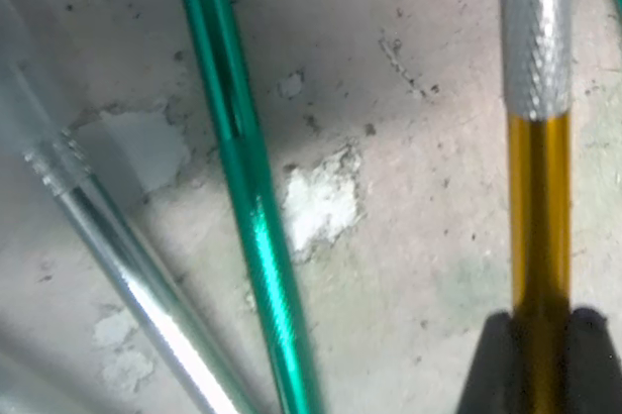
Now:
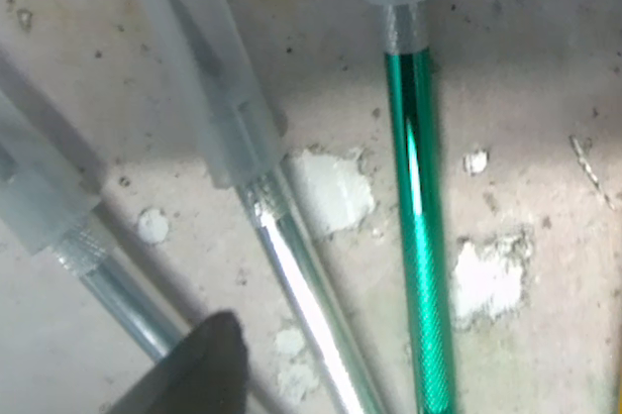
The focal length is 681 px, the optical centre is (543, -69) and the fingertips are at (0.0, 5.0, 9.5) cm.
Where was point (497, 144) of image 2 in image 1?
[309, 63]
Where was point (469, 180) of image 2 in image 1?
[287, 105]
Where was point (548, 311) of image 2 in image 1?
[385, 218]
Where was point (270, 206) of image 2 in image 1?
[70, 169]
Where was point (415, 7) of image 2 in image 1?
out of view
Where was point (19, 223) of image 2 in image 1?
out of view
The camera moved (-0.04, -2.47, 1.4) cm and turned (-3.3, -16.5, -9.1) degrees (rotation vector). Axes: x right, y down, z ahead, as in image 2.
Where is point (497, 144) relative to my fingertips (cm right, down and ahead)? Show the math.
In image 1: (309, 63)
Lens distortion: small
Corrected for the turn = (309, 63) rotated by (3.3, 16.5, 9.1) degrees = (501, -5)
Shift in y = -5 - 144 = -149 px
Pixels from centre = -5 - (-69) = 64 px
Depth = (focal length · move down - pixels from centre · move ahead) / shift = (681 · (-2.47) - 64 · 1.4) / (-149) = (-1682.07 - 89.6) / (-149) = -1771.67 / (-149) = 11.9 cm
Right of the camera ≈ -0.8 cm
Down from the camera ≈ 3.5 cm
Offset = (right, down, depth) - fingertips = (-0.8, 3.5, 11.9) - (0.0, 5.0, 9.5) = (-0.8, -1.5, 2.4) cm
Would closing now pinch that exact spot? no
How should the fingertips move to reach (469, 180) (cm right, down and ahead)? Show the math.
In image 1: (287, 105)
Lens distortion: small
Corrected for the turn = (287, 105) rotated by (3.3, 16.5, 9.1) degrees = (476, 29)
Shift in y = 29 - 180 = -151 px
Pixels from centre = 29 - (-69) = 98 px
Depth = (focal length · move down - pixels from centre · move ahead) / shift = (681 · (-2.47) - 98 · 1.4) / (-151) = (-1682.07 - 137.2) / (-151) = -1819.27 / (-151) = 12.0 cm
Right of the camera ≈ -1.3 cm
Down from the camera ≈ 4.1 cm
Offset = (right, down, depth) - fingertips = (-1.3, 4.1, 12.0) - (0.0, 5.0, 9.5) = (-1.3, -0.9, 2.5) cm
Would closing now pinch that exact spot? no
